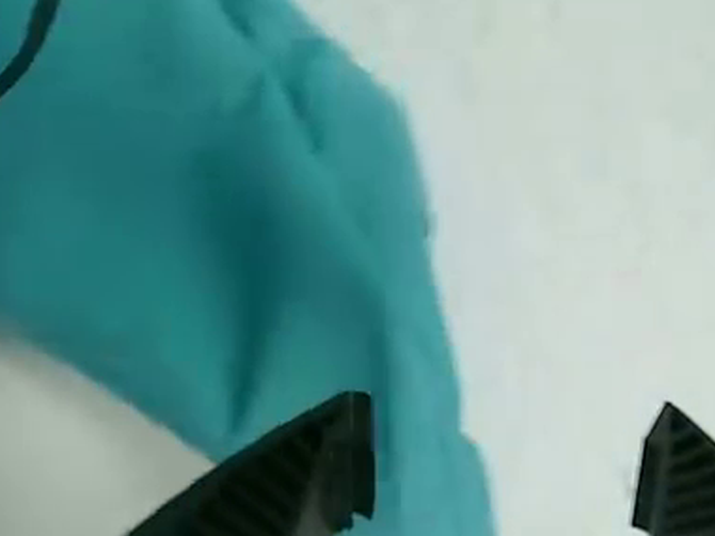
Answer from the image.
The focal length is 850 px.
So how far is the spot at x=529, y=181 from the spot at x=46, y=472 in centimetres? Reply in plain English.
The segment joining the spot at x=529, y=181 and the spot at x=46, y=472 has a length of 13.9 cm.
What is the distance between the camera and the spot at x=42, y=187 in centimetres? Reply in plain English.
By my estimate, the spot at x=42, y=187 is 20.7 cm from the camera.
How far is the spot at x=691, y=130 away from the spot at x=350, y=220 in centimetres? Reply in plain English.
The estimated distance from the spot at x=350, y=220 to the spot at x=691, y=130 is 10.0 cm.
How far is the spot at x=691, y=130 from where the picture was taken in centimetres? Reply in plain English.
From the lens, the spot at x=691, y=130 is about 23.0 cm away.
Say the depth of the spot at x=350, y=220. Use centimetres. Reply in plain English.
The distance between the lens and the spot at x=350, y=220 is 20.9 cm.
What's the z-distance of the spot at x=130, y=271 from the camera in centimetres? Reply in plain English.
The spot at x=130, y=271 appears at a camera distance of 20.7 cm.
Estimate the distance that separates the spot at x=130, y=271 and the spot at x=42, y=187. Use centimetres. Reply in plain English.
Straight-line distance, the spot at x=130, y=271 to the spot at x=42, y=187: 2.8 cm.
